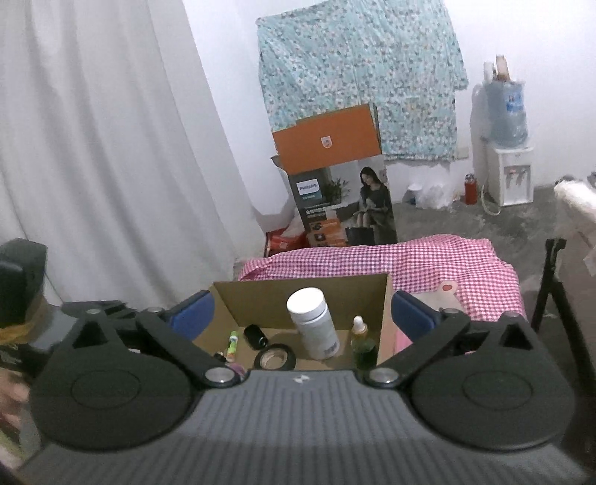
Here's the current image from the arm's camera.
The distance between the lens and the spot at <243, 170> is one hundred fifty-five centimetres.
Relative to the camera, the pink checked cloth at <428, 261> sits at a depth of fifty-one centimetres.
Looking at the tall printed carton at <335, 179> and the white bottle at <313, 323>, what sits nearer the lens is the white bottle.
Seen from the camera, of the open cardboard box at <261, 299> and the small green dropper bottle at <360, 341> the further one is the open cardboard box.
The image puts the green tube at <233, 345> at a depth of forty-six centimetres.
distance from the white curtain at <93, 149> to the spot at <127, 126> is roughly twenty-three centimetres
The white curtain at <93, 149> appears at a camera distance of ninety-six centimetres.
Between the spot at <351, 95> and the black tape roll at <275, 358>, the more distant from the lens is the spot at <351, 95>.
